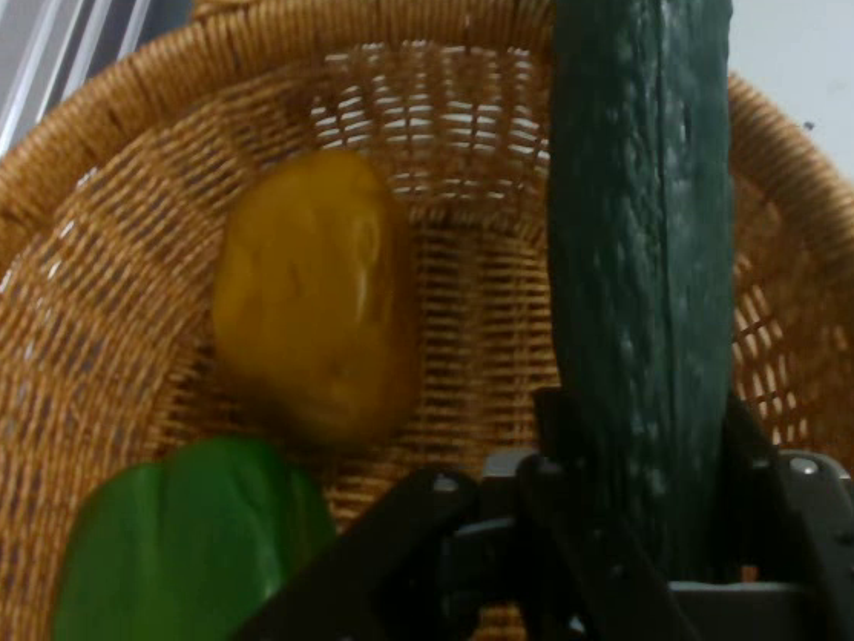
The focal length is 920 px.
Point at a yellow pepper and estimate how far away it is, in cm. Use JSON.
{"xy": [315, 312], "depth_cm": 25.1}
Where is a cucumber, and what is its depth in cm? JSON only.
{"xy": [641, 134], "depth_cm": 14.8}
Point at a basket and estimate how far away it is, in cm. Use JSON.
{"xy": [416, 72], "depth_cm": 28.3}
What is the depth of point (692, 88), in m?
0.151
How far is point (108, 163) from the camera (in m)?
0.271
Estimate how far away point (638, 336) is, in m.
0.146
